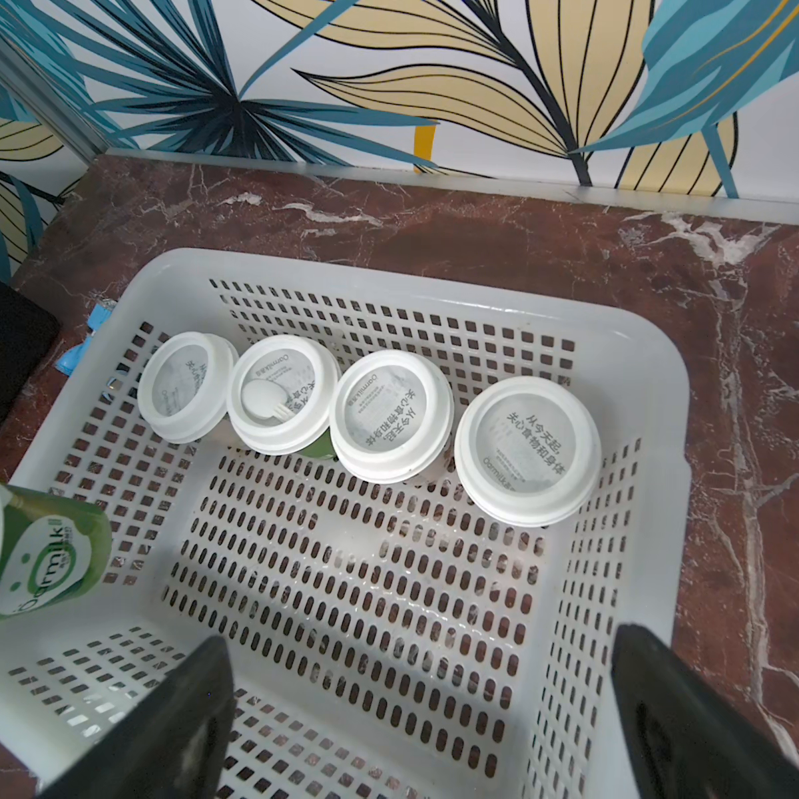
Along the direction of approach, how far does the pale perforated plastic basket @ (415, 628) lie ahead of the tips?

Looks like 12.5 centimeters.

How far sideways must you move the gripper to be aligned with the pale perforated plastic basket @ (415, 628)?

Maybe 0.5 centimeters left.

